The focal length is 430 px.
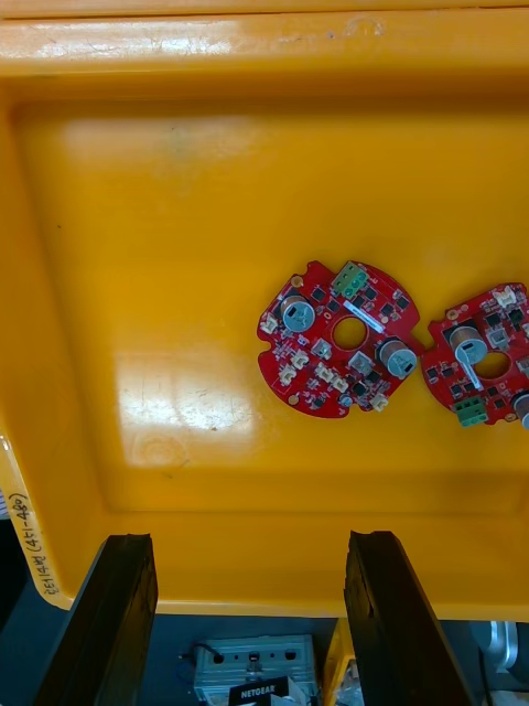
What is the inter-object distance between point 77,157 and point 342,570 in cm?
29.5

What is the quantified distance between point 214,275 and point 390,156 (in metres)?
0.11

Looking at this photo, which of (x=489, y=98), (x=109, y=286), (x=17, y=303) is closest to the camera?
(x=489, y=98)

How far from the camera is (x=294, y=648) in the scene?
169.4 centimetres

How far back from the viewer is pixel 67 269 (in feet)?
0.78

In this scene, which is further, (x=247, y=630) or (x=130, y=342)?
(x=247, y=630)

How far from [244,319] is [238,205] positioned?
0.06 meters

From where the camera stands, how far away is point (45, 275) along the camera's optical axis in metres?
0.24

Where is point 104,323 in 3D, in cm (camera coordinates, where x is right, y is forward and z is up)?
(-8.8, 25.3, 1.1)

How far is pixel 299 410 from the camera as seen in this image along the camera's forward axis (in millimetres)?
276

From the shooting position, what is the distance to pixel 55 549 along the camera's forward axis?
259 millimetres

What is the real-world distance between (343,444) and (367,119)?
7.56 inches

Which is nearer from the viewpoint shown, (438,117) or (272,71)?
(272,71)

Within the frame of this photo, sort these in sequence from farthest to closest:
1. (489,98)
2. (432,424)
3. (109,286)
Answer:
1. (432,424)
2. (109,286)
3. (489,98)

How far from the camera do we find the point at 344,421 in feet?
0.92

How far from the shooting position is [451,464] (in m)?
0.29

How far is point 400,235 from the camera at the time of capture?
223 mm

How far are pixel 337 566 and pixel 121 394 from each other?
185mm

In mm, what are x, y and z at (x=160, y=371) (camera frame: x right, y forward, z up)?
(-57, 266, -18)

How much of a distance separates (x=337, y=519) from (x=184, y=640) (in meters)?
1.92

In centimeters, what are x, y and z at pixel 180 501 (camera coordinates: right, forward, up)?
(-5.4, 31.6, -11.6)

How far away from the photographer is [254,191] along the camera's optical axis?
216mm
